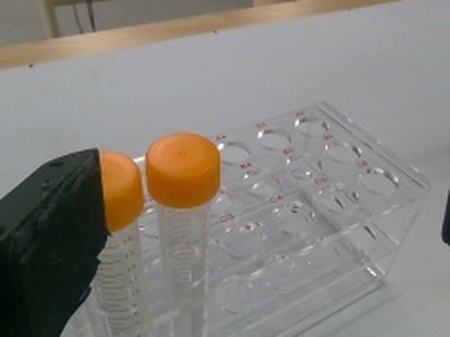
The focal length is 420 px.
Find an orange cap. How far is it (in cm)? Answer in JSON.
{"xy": [182, 156], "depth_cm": 11.4}
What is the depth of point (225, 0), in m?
2.487
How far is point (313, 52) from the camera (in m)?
0.449
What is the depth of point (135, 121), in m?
0.335
